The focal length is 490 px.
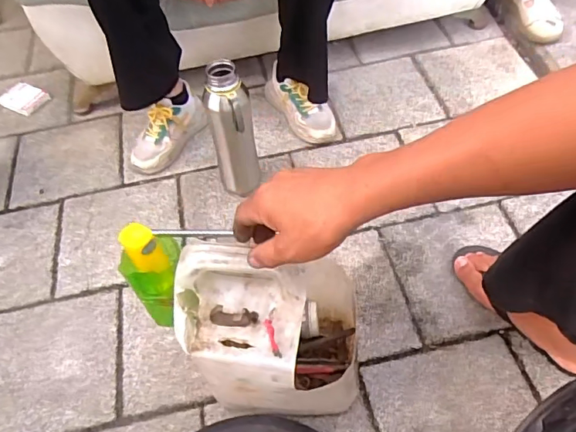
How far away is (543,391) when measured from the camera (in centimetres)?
75.5

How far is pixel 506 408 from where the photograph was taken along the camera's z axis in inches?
28.88

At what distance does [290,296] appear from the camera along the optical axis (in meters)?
0.532

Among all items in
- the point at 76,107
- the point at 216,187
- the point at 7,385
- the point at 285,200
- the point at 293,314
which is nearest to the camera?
the point at 285,200

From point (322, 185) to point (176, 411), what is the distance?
1.689 feet

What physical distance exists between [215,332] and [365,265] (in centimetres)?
40.5

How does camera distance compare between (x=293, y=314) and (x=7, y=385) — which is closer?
(x=293, y=314)

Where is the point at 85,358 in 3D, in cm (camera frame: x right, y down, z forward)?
(-33.8, 23.7, 81.0)

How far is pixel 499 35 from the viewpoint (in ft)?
4.108

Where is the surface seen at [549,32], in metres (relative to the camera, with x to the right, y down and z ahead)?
(0.623, -0.437, 1.158)

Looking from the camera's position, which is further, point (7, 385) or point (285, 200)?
point (7, 385)

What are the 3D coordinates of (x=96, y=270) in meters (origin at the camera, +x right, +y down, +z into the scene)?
(-0.360, 0.102, 0.912)

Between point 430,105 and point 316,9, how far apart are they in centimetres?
35.9

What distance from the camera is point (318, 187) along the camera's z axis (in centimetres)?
41.6

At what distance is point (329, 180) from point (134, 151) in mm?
724

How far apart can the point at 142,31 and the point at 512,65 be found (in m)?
0.861

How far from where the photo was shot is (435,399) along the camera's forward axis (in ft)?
2.439

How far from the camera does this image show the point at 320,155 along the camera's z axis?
1.069 metres

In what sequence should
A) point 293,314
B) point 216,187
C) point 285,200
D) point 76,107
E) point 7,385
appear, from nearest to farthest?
1. point 285,200
2. point 293,314
3. point 7,385
4. point 216,187
5. point 76,107

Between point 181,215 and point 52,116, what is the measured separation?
1.605 feet

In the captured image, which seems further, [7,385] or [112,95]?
[112,95]

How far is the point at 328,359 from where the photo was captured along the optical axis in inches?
30.41

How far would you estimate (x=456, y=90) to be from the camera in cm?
115.0
